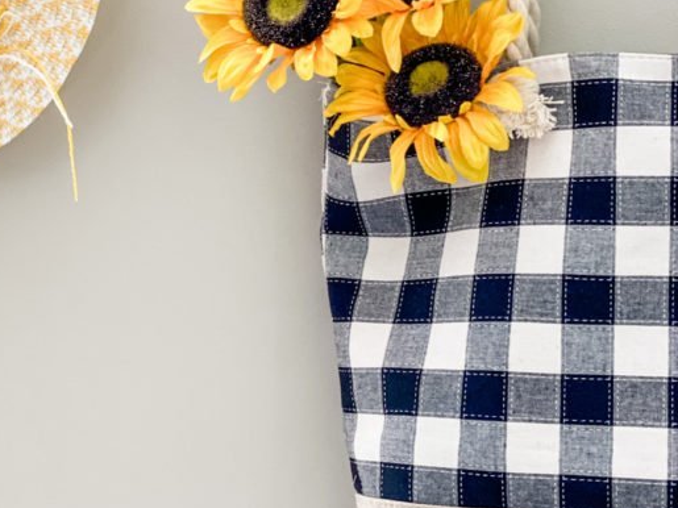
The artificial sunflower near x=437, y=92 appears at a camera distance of 1.22 m.
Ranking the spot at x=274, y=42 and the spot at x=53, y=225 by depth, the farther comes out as the spot at x=53, y=225.
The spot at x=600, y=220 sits 1.23 m from the camera.
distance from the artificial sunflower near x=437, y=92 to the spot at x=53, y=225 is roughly 0.32 m
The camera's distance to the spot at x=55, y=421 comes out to 1.41 m.
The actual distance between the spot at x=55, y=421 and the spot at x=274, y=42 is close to 0.36 m.
